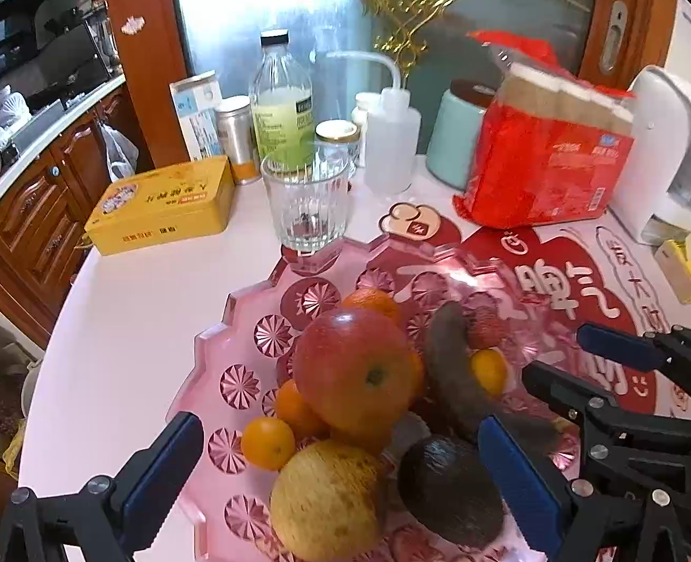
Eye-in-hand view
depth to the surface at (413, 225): 14 inches.
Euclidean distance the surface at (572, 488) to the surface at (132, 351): 13 inches.
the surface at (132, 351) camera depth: 10 inches.
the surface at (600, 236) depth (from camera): 15 inches.
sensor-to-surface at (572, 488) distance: 2 inches.
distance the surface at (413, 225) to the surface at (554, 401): 11 inches.
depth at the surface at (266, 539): 5 inches.
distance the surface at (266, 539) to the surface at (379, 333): 5 inches.
